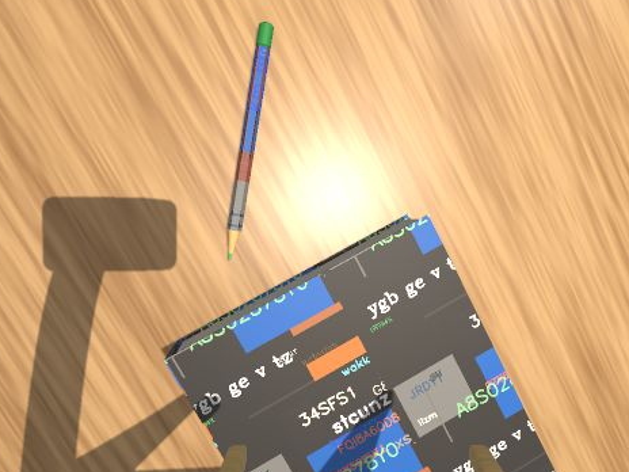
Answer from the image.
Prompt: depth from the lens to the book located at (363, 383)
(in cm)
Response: 21.1 centimetres.

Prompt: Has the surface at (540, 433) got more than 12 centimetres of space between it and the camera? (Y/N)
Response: Y.

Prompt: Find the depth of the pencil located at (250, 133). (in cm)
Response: 22.3 centimetres.

